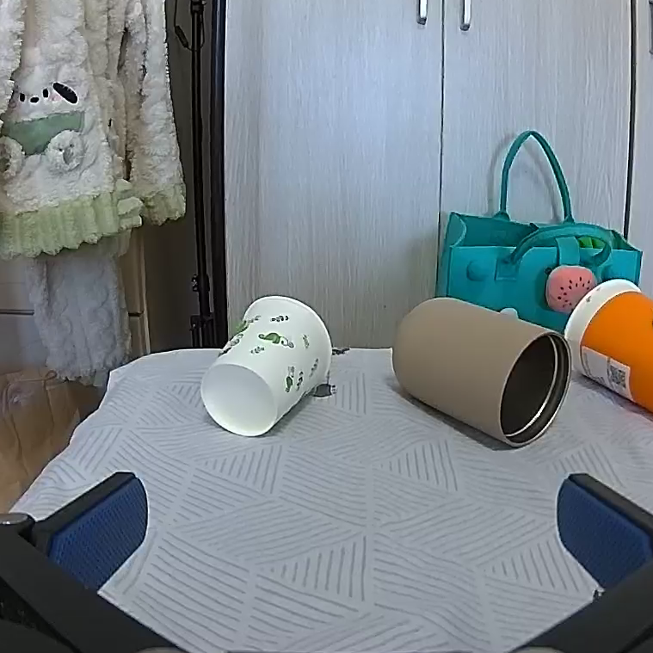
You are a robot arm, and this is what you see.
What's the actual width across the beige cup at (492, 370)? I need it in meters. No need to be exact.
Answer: Somewhere near 0.07 meters.
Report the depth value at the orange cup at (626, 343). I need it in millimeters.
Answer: That's 437 millimeters.
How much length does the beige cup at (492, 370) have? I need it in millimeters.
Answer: It's 121 millimeters long.
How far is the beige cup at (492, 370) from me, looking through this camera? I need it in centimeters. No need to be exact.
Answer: Around 37 centimeters.
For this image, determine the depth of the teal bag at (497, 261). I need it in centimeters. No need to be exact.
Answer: Looks like 87 centimeters.
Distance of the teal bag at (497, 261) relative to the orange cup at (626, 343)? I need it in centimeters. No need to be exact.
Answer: They're about 44 centimeters apart.
